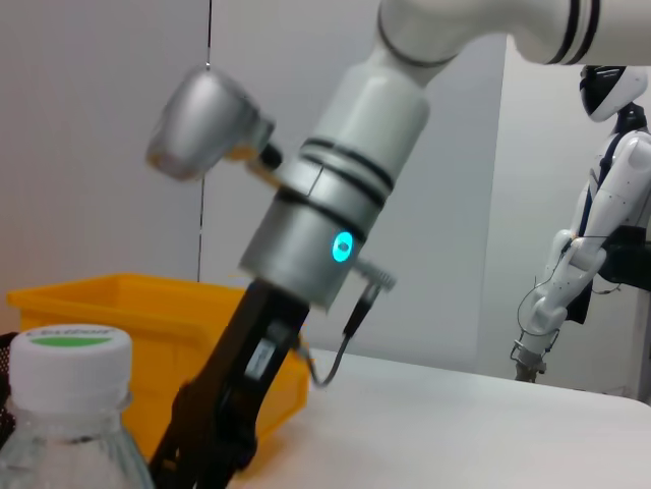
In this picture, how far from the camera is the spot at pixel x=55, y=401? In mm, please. 169 mm or so.
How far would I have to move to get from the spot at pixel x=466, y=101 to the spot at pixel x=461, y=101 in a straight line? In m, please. Around 0.006 m, point to point.
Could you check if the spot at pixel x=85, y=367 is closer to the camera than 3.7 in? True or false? false
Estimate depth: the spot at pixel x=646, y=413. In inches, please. 26.2 in from the camera.
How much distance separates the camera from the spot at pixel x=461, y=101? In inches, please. Approximately 31.2 in.
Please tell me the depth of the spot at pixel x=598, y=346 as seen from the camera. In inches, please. Its depth is about 99.0 in.
